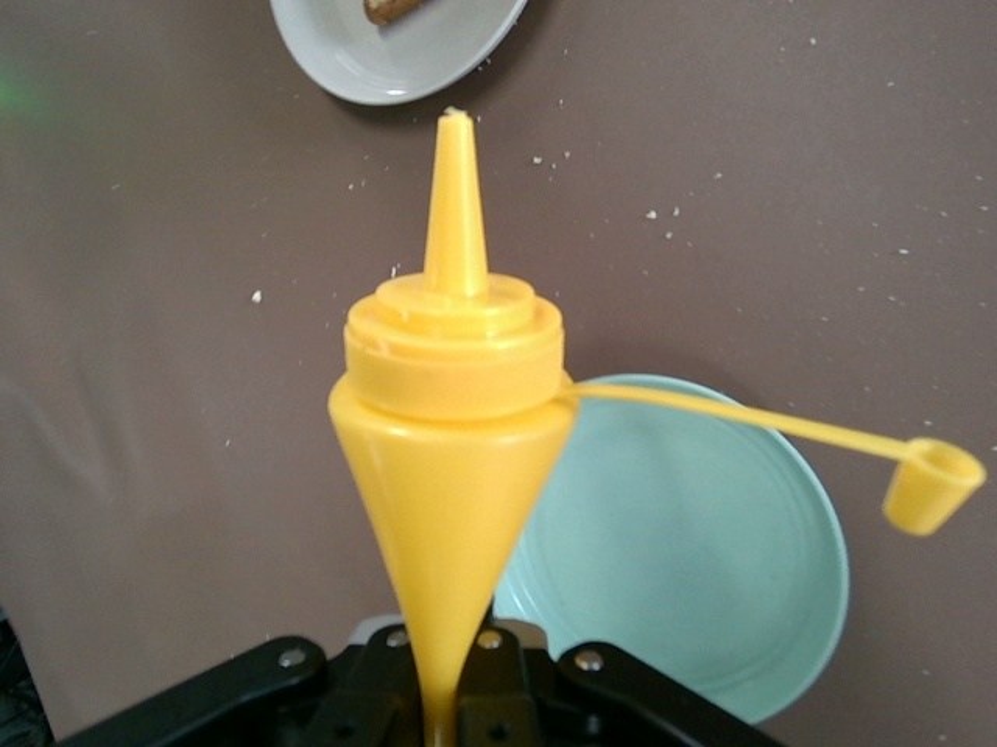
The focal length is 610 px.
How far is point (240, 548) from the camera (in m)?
0.491
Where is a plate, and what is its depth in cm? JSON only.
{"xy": [396, 63], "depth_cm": 37.4}
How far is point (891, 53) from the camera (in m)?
0.274
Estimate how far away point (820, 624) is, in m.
0.292
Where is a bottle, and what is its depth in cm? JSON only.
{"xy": [452, 420], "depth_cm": 9.3}
